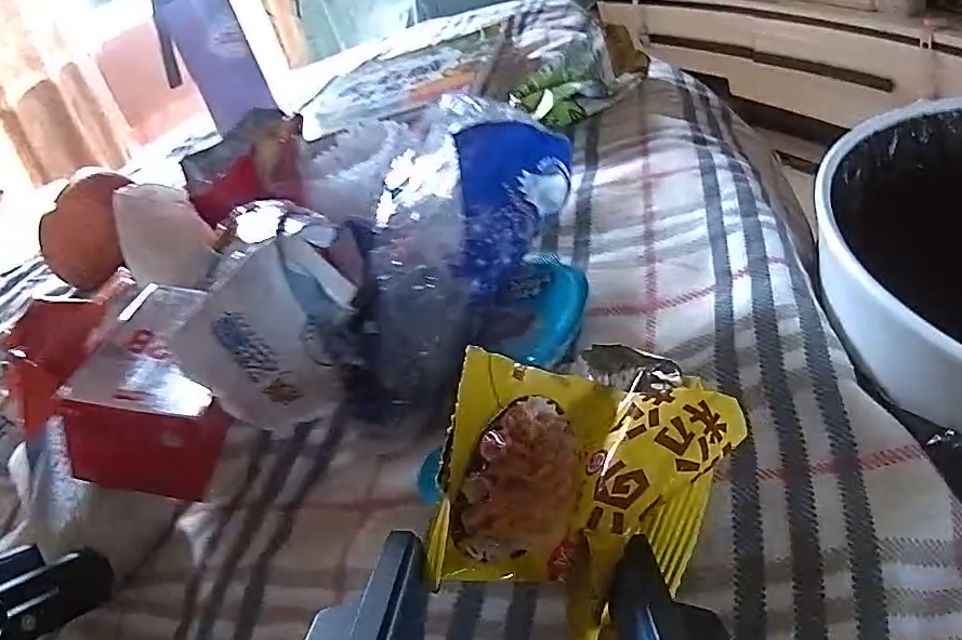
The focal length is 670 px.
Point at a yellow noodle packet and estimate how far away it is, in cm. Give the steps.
Pixel: (559, 468)
Edge pixels: (450, 437), (692, 549)
Size in the image = sqrt((692 - 450)**2 + (549 - 437)**2) = 267 px
True size ~ 4.8 cm
Distance = focal length * true size / size in the image = 670 * 4.8 / 267 = 12.0 cm
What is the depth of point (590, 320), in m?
0.206
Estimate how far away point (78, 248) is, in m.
0.401
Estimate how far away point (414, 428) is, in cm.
18.8
